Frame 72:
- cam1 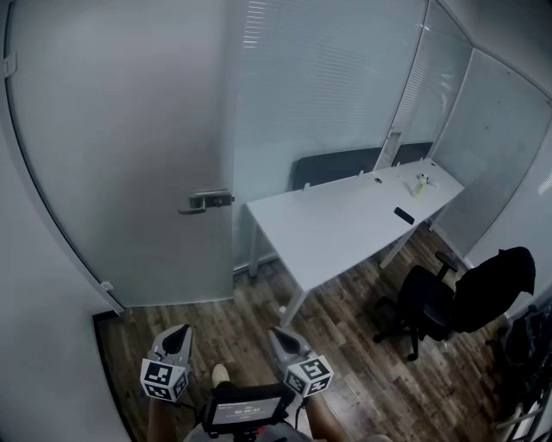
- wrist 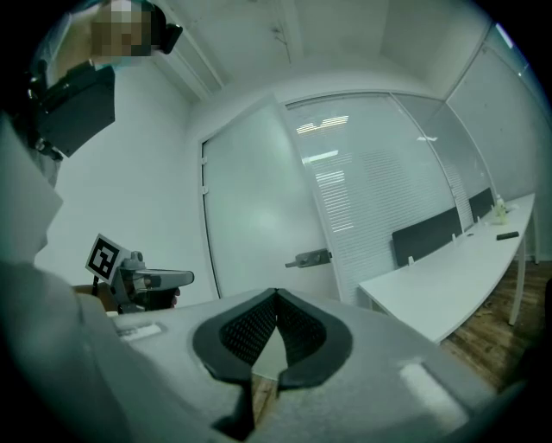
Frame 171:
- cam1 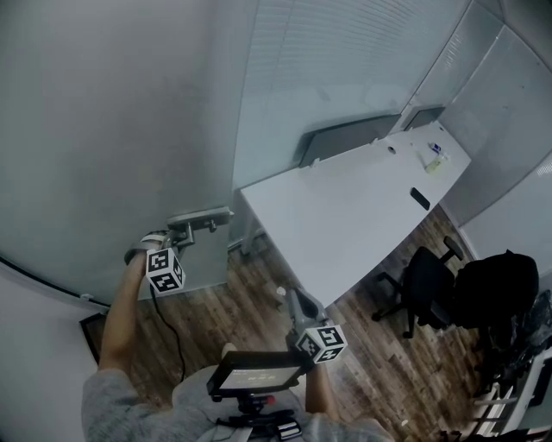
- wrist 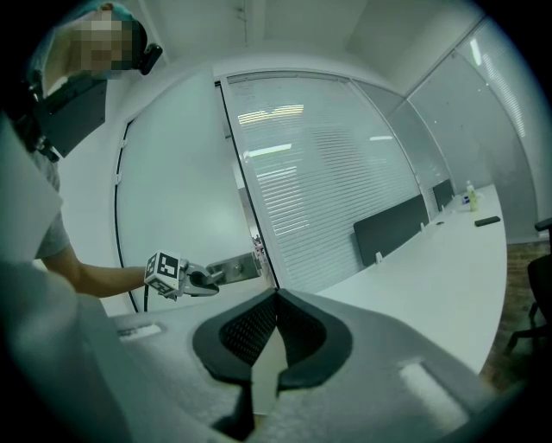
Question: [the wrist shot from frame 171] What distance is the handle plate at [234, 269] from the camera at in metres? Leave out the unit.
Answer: 0.346

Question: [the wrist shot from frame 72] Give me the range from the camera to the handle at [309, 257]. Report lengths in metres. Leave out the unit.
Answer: 0.611

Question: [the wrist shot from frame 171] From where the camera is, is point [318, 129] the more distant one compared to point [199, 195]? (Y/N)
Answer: Y.

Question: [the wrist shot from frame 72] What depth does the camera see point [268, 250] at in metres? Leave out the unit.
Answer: 0.857

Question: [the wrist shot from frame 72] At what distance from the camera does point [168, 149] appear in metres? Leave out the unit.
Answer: 0.980

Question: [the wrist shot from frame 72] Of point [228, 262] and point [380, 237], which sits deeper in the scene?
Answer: point [228, 262]

